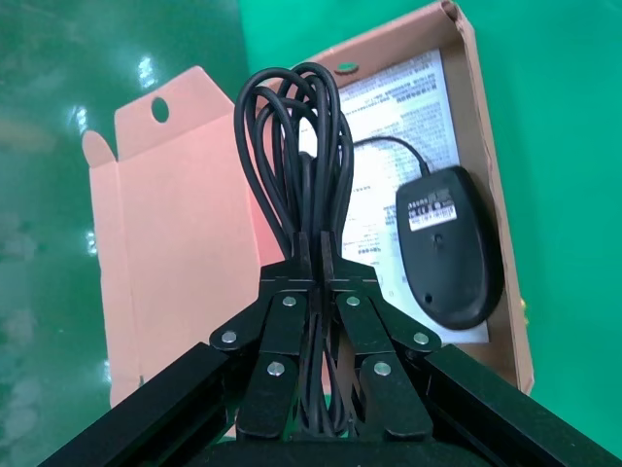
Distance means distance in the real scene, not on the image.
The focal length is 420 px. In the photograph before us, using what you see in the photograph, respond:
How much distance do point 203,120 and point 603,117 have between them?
0.961ft

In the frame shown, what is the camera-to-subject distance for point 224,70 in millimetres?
405

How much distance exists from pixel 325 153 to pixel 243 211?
19.7cm

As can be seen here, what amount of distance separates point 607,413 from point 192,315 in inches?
12.24

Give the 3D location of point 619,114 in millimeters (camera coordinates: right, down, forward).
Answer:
(172, -67, 244)

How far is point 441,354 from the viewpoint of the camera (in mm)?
102

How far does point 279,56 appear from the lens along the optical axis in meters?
0.37

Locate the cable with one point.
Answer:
[297, 146]

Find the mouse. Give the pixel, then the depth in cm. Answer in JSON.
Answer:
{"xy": [447, 247], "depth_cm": 26.5}

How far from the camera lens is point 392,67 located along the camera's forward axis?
0.31 meters

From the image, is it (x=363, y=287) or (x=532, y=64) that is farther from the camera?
(x=532, y=64)

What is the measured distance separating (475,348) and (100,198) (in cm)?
39.6

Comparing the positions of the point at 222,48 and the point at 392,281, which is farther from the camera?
the point at 222,48

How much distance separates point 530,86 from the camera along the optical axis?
0.27 metres

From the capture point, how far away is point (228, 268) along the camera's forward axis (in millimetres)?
359

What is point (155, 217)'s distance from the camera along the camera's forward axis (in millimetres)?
405

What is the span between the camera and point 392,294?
31.8cm

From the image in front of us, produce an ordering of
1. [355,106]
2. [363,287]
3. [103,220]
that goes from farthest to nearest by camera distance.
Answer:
[103,220] > [355,106] > [363,287]

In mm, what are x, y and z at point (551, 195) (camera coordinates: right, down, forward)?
(147, -23, 264)
